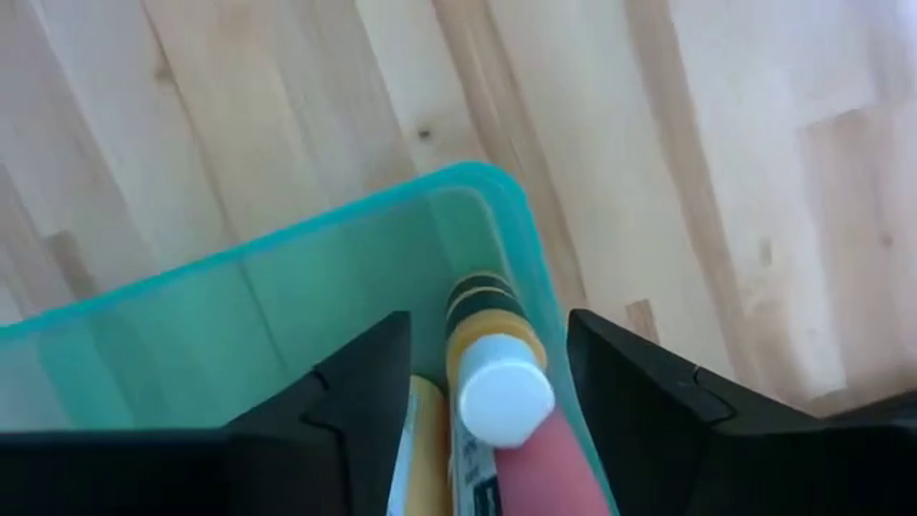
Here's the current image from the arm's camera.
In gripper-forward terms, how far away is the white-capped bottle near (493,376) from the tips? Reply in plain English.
In the gripper's forward direction, the gap from the tips to the white-capped bottle near (493,376) measures 0.014 metres.

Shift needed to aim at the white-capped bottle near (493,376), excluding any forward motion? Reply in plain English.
Lining the jaws up with the white-capped bottle near (493,376) requires a translation of 0.000 metres left and 0.021 metres down.

